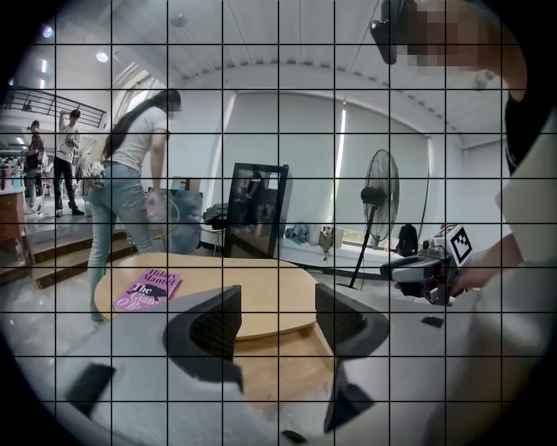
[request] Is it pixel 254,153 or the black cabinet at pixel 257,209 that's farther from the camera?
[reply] pixel 254,153
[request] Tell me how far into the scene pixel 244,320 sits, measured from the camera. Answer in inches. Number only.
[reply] 13.9
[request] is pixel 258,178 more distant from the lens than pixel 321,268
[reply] No.
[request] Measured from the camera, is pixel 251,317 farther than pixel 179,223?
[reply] No.
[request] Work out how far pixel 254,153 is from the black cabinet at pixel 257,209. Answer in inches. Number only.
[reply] 51.3
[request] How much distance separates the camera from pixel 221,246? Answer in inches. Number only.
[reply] 69.0
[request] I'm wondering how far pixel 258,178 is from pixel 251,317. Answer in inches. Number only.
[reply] 30.0
